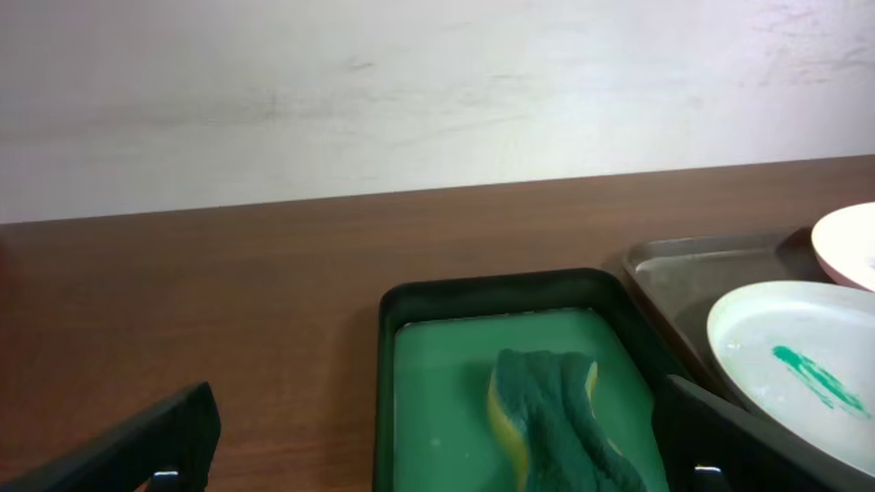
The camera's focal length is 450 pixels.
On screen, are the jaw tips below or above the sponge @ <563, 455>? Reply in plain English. In the picture, the jaw tips are above the sponge @ <563, 455>.
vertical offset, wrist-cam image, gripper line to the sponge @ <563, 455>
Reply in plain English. Offset is 13.0 centimetres down.
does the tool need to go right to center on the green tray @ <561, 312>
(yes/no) Yes.
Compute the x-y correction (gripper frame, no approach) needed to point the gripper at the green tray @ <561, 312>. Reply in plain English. You'd move 10.3 centimetres to the right and 14.1 centimetres down.
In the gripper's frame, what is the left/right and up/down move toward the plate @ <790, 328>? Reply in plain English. The alignment correction needed for the plate @ <790, 328> in gripper coordinates is 27.3 centimetres to the right and 13.4 centimetres down.
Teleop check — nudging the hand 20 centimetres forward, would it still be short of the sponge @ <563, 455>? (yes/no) No.
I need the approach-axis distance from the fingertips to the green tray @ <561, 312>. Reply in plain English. 24.0 centimetres.
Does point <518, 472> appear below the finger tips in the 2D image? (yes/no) Yes.
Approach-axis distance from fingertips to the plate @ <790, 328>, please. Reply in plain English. Something like 20.8 centimetres.
